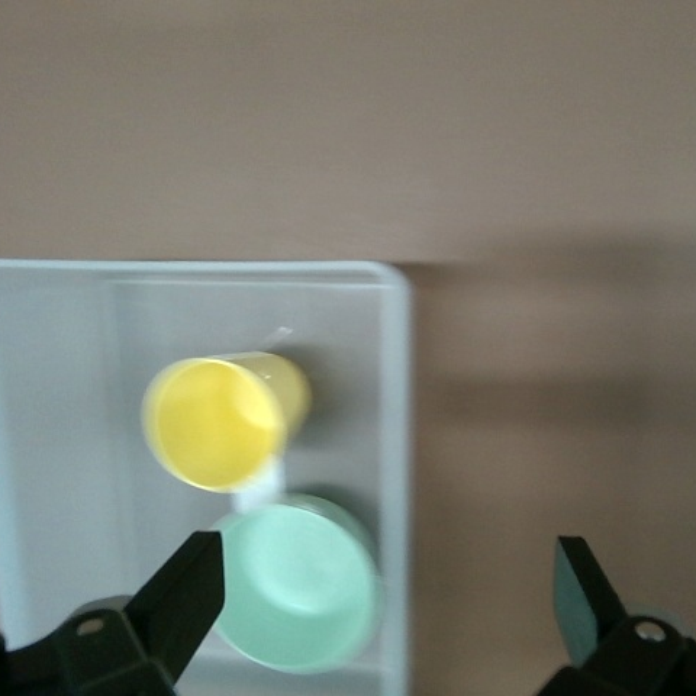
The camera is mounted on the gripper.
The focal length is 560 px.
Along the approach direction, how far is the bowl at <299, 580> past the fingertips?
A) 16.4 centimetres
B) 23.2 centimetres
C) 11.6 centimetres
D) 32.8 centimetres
B) 23.2 centimetres
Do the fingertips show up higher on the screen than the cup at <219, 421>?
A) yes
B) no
B) no
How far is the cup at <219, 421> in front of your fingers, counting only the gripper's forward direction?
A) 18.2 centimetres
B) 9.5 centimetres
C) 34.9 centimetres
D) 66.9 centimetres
A) 18.2 centimetres
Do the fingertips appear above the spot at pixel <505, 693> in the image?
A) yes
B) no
A) yes
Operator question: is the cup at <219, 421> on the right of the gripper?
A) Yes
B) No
B) No
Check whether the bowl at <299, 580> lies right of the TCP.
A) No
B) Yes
A) No
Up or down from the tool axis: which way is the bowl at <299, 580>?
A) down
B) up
A) down
